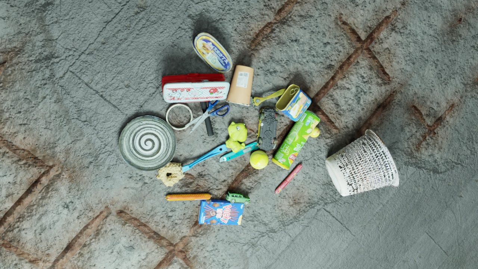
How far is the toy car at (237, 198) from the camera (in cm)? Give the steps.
Opposite edges: (225, 196), (250, 200)
Physical span across the line of sight ≈ 9.0 cm
Span in pixels = √((250 - 225)² + (200 - 196)²) = 25 px
Focal length ≈ 340 px
Distance from the camera = focal length · physical span / span in pixels = 340 · 9.0 / 25 = 122.4 cm
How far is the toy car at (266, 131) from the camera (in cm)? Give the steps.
Opposite edges: (269, 106), (265, 150)
Physical span across the line of sight ≈ 15.5 cm
Span in pixels = √((269 - 265)² + (150 - 106)²) = 44 px
Distance from the camera = focal length · physical span / span in pixels = 340 · 15.5 / 44 = 119.8 cm
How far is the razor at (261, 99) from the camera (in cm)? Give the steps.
Opposite edges: (252, 103), (285, 88)
Physical span across the line of sight ≈ 12.2 cm
Span in pixels = √((285 - 252)² + (103 - 88)²) = 36 px
Distance from the camera = focal length · physical span / span in pixels = 340 · 12.2 / 36 = 115.2 cm
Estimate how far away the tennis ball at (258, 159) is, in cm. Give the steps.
Opposite edges: (249, 159), (268, 159)
Physical span across the line of sight ≈ 6.8 cm
Span in pixels = 268 - 249 = 19 px
Distance from the camera = focal length · physical span / span in pixels = 340 · 6.8 / 19 = 121.7 cm
